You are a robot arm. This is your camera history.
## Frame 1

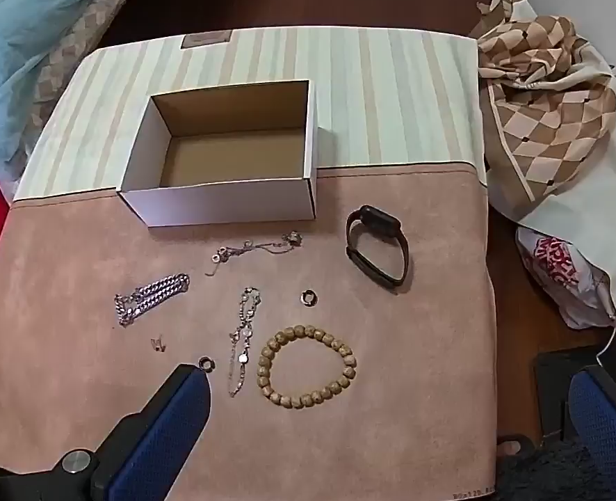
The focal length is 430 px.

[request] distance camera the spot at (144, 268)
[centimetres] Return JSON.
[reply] {"estimate_cm": 41.2}
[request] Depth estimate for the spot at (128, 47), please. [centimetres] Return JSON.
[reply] {"estimate_cm": 57.2}
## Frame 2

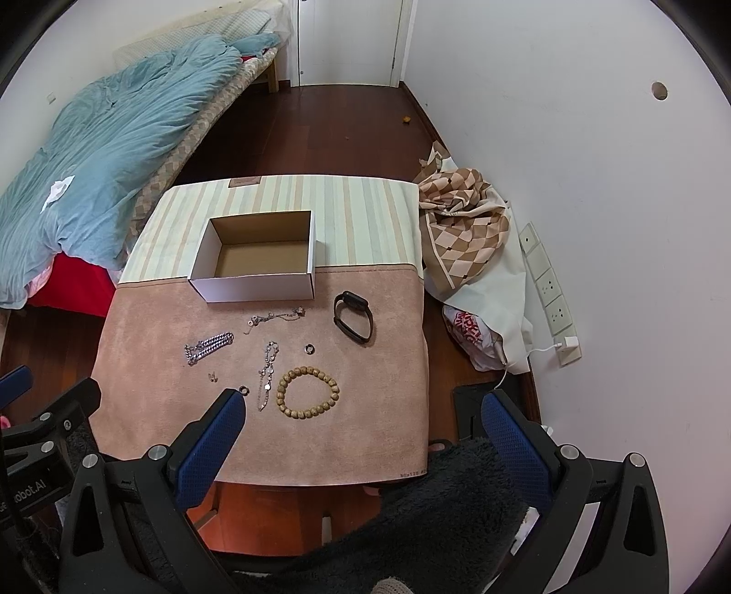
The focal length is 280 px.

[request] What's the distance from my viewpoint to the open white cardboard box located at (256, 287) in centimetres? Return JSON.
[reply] {"estimate_cm": 37.6}
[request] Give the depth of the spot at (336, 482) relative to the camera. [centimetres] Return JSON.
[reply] {"estimate_cm": 31.0}
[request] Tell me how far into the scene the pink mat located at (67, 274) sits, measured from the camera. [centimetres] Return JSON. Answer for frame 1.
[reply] {"estimate_cm": 42.0}
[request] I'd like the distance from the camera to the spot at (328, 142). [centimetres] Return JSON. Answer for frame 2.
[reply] {"estimate_cm": 135.7}
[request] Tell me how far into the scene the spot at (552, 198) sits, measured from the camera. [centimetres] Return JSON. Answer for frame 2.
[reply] {"estimate_cm": 62.5}
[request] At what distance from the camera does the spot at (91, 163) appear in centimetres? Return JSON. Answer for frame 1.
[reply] {"estimate_cm": 48.0}
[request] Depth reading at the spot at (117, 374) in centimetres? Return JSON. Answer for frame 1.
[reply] {"estimate_cm": 37.0}
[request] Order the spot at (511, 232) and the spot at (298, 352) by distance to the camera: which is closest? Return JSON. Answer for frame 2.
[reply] {"estimate": "spot at (298, 352)"}
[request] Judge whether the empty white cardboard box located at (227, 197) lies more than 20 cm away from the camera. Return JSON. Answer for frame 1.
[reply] {"estimate": true}
